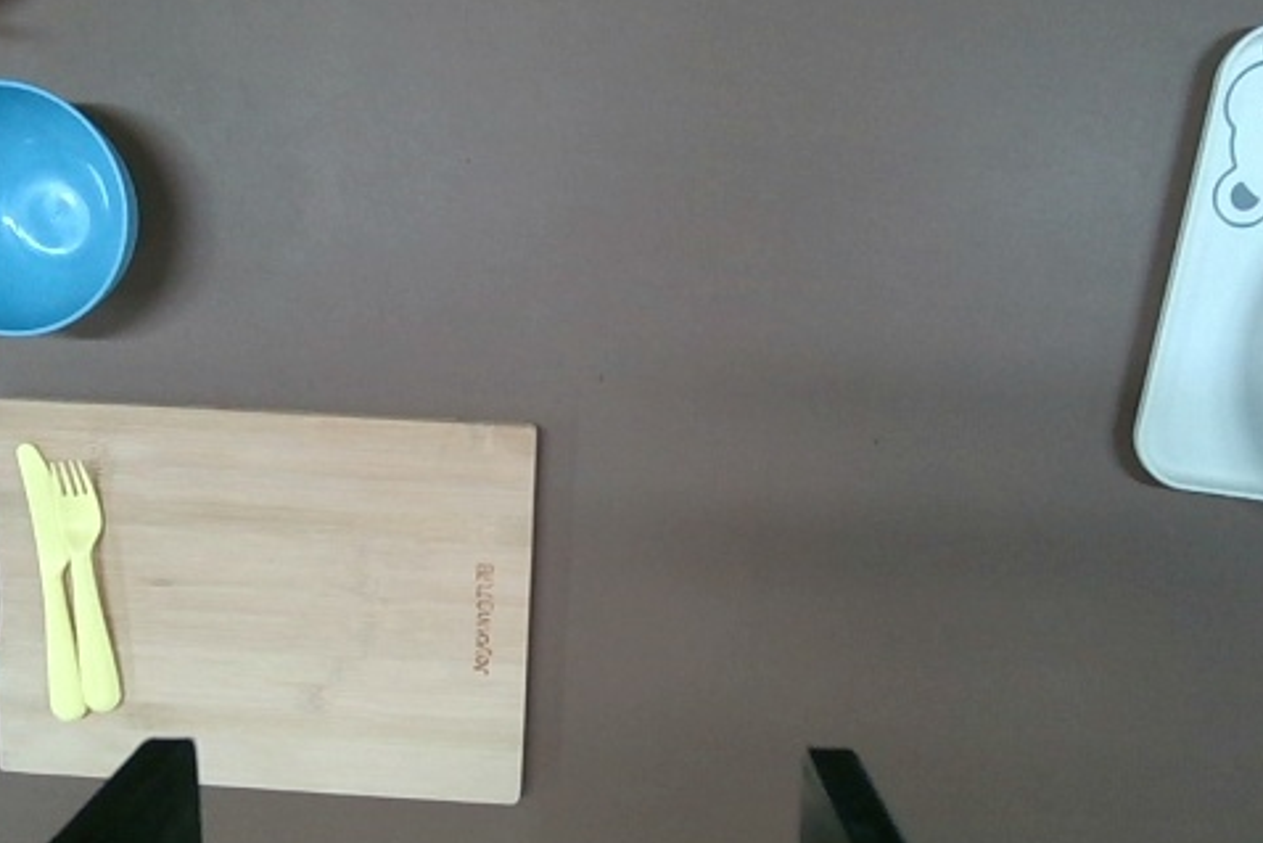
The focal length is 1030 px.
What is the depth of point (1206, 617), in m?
0.617
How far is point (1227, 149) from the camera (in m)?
0.574
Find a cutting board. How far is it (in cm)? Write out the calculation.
Location: (313, 577)
Edges: (2, 588), (527, 615)
Size in the image = √((527 − 2)² + (615 − 588)²) = 526 px
True size ≈ 32.0 cm
Depth = focal length × true size ÷ size in the image = 1030 × 32.0 ÷ 526 = 62.7 cm
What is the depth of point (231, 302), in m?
0.600
